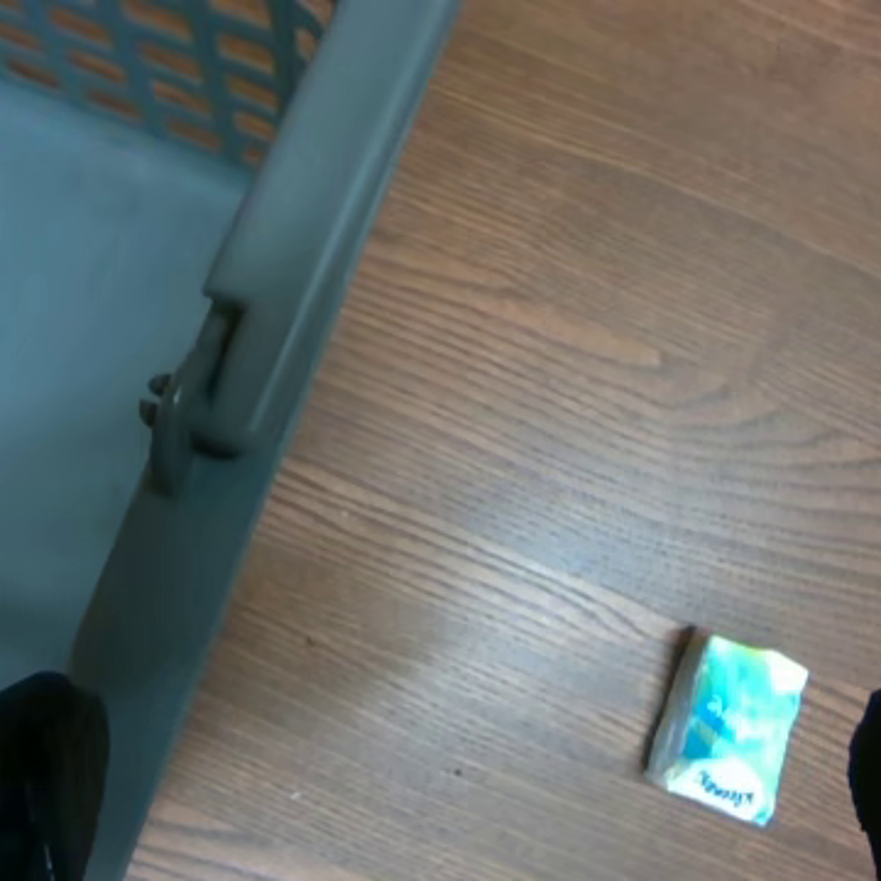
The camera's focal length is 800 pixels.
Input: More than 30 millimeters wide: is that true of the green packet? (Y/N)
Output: Y
